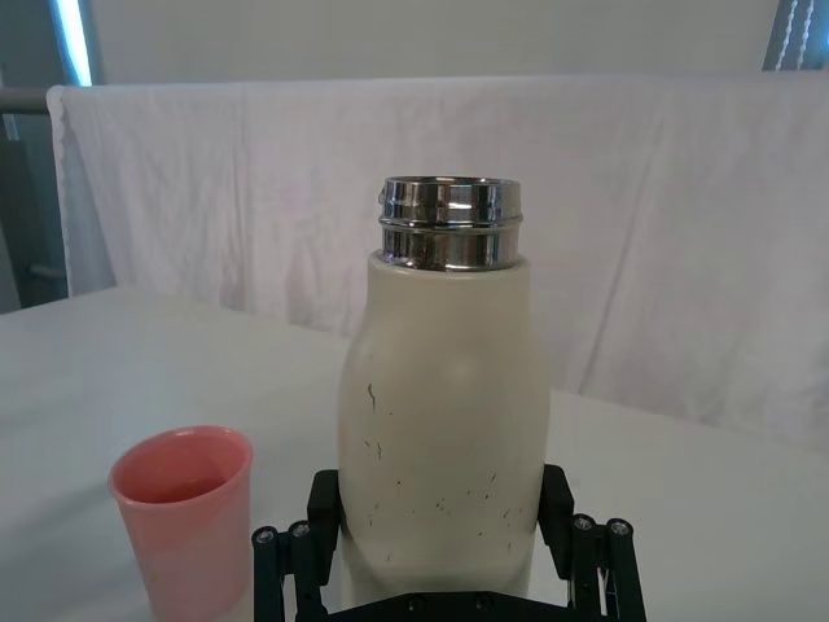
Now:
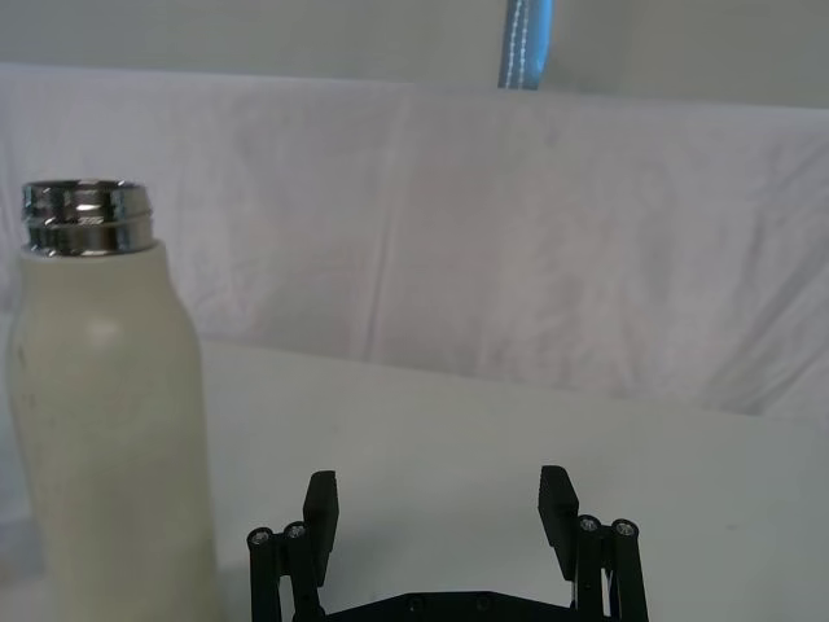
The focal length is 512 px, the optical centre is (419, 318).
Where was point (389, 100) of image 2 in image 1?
[645, 93]
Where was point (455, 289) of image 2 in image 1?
[707, 316]
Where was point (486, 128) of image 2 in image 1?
[775, 121]
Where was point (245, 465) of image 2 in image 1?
hidden
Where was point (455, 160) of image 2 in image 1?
[725, 161]
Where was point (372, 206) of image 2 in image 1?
[611, 215]
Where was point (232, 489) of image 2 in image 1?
hidden
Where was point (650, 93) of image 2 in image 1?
out of view
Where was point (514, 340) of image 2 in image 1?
[783, 383]
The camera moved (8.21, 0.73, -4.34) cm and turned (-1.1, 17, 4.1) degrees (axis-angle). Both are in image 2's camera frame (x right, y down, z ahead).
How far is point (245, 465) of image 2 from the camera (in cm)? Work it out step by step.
Match in image 1: hidden, so can't triangulate
Depth ≈ 39.8 cm
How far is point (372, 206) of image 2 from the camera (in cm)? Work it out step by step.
Match in image 1: (611, 215)
Lens distortion: small
With the camera's turn undone = (611, 215) rotated by (1.1, -17, -4.1) degrees = (444, 204)
Parallax in x = 444 − 372 = 72 px
Pixels from centre = 444 − 419 = 25 px
Depth = (focal length × move right − pixels from centre × move ahead) / parallax = (512 × 8.21 − 25 × (-4.34)) / 72 = (4203.52 − (-108.5)) / 72 = 4312.02 / 72 = 59.9 cm
